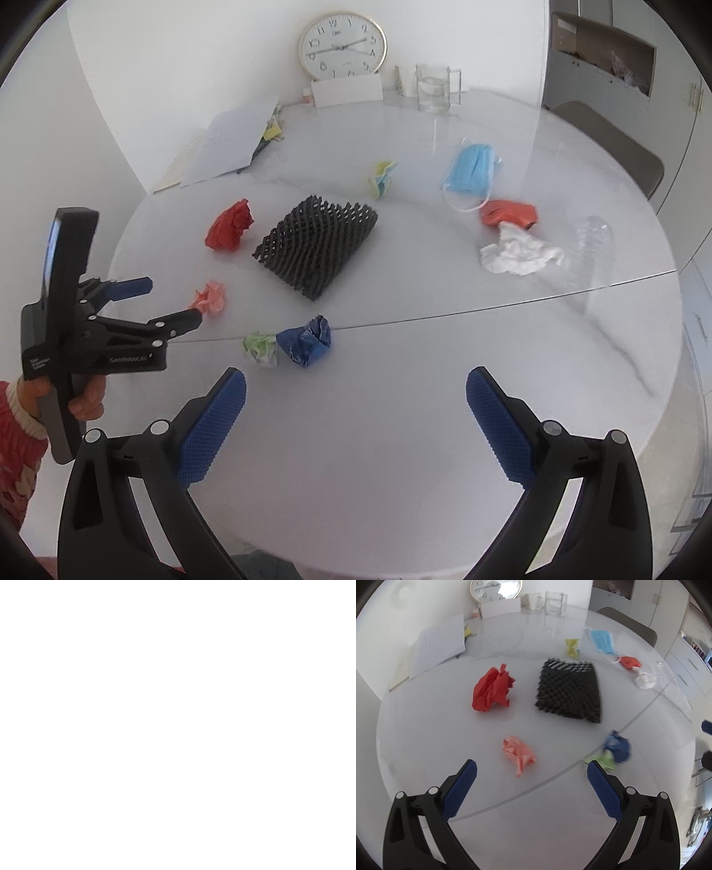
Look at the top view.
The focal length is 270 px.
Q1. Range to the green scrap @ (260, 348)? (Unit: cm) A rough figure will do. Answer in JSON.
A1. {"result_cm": 24}

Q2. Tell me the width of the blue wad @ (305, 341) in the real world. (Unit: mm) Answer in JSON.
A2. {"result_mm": 47}

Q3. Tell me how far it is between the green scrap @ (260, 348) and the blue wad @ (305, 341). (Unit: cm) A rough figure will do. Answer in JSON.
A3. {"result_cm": 4}

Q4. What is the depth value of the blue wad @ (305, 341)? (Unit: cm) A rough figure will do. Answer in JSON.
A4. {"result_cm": 24}

